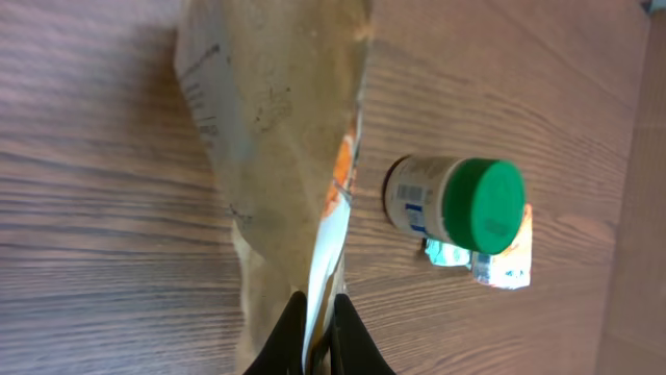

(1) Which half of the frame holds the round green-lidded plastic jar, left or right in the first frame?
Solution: right
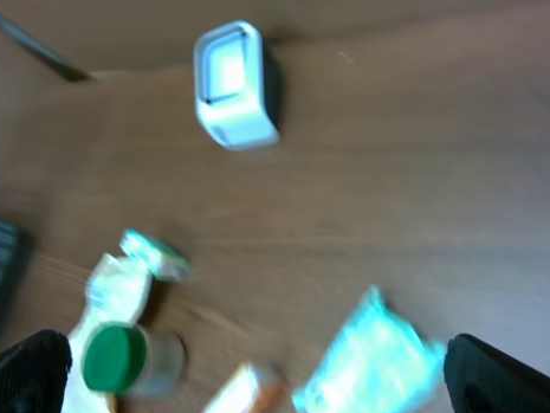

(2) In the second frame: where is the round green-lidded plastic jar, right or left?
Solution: left
